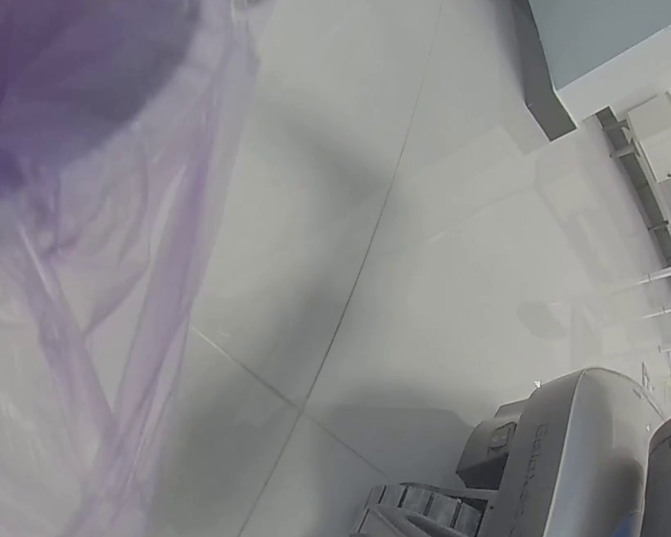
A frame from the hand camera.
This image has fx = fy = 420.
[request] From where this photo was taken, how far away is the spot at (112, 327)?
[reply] 290 millimeters
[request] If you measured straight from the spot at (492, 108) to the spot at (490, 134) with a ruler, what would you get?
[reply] 119 millimeters
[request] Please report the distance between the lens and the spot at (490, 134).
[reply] 910 millimeters
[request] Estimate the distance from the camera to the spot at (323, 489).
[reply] 370 millimeters
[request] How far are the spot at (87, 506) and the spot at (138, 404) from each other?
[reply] 88 millimeters
